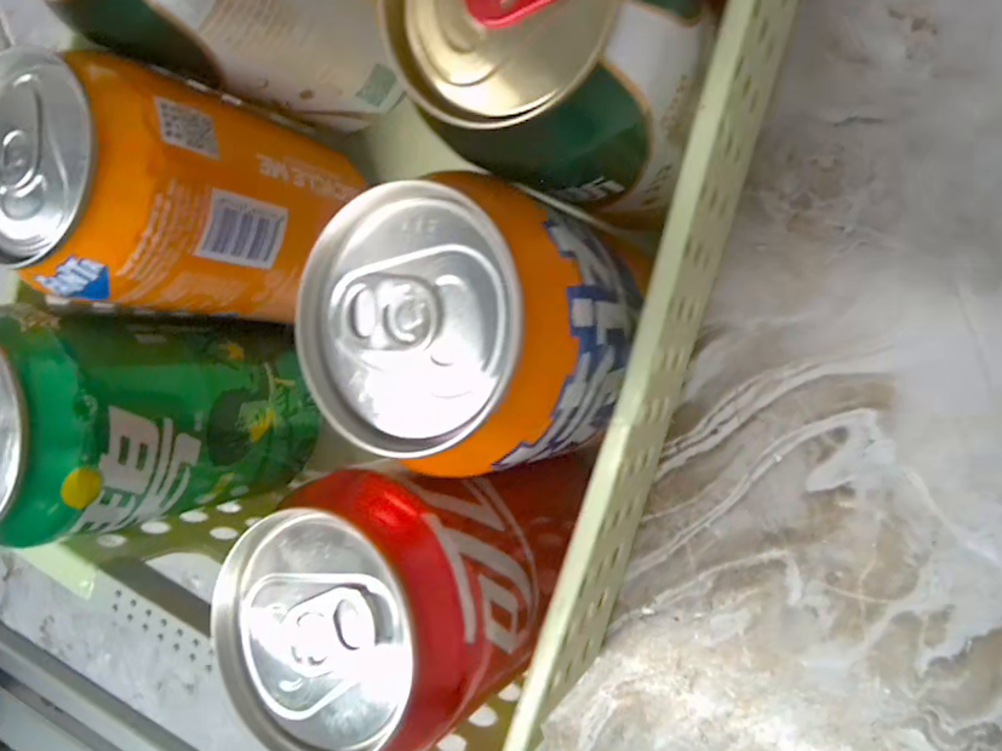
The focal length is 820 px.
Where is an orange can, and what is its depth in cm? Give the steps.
Pixel: (129, 185)
Opposite edges: (97, 306), (185, 82)
Apparent size = √((185 - 97)² + (306 - 82)²) = 241 px
Real size ≈ 6.2 cm
Depth = focal length × real size / apparent size = 820 × 6.2 / 241 = 21.1 cm
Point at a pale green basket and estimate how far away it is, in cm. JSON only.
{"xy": [144, 573], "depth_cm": 25.3}
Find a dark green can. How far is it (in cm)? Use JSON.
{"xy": [63, 422], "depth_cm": 21.7}
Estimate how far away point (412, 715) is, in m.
0.17
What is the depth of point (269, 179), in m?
0.25
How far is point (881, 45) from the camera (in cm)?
24.9
